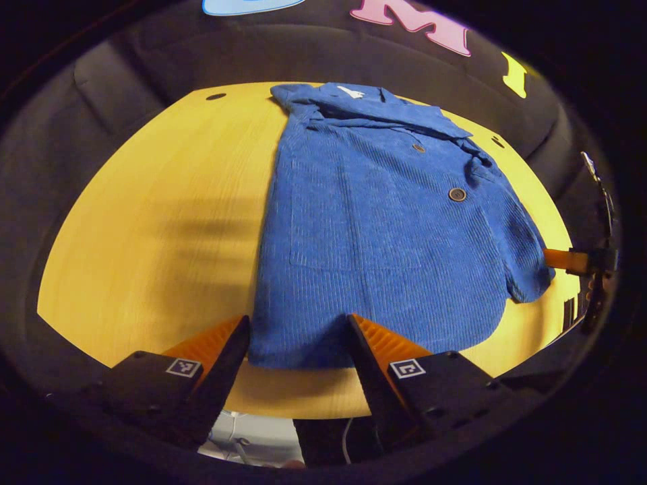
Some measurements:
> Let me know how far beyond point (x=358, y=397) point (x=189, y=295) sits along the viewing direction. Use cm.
2.8
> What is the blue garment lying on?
A light wooden table
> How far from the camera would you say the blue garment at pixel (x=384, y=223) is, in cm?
20.6
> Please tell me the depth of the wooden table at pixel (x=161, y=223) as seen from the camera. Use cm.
18.4
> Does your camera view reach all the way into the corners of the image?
No, the corners are dark, with the scene showing inside a rounded fisheye view.
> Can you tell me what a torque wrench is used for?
Tightening bolts to a set torque
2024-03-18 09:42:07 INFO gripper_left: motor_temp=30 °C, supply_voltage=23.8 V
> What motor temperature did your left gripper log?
The left gripper logged a motor temperature of 30 °C.
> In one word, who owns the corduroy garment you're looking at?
Unknown
